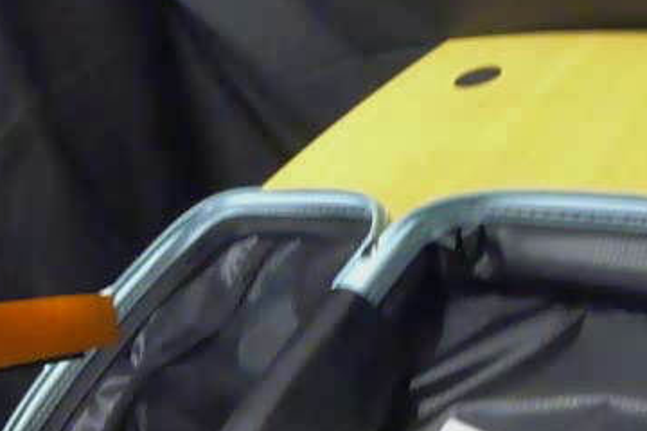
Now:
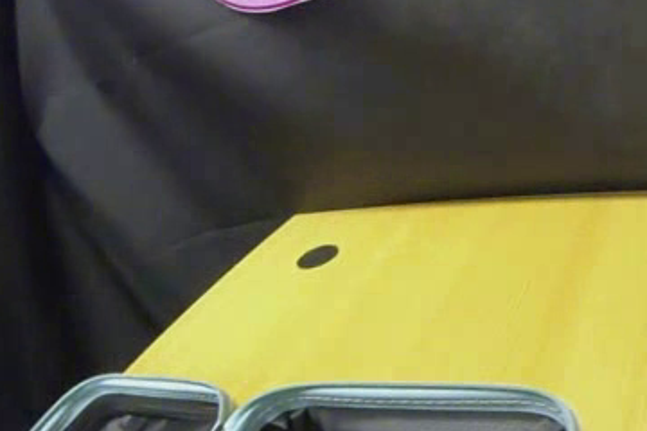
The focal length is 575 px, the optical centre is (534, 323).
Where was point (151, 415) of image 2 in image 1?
[282, 236]
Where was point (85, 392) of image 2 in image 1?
[204, 214]
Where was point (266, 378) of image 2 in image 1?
[429, 189]
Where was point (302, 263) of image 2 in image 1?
[459, 83]
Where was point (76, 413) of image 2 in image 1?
[191, 240]
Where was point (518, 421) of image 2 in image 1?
out of view
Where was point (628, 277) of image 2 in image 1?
out of view
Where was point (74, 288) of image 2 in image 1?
[198, 128]
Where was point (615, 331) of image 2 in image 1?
out of view
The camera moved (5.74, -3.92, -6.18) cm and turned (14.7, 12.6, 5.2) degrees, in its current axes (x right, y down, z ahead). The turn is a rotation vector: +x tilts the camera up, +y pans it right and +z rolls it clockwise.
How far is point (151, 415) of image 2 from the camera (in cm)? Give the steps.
Match in image 1: (282, 236)
Lens distortion: too large to triangulate
Estimated depth ≈ 40.0 cm
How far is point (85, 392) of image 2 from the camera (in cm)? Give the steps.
Match in image 1: (204, 214)
Lens distortion: too large to triangulate
Estimated depth ≈ 39.7 cm
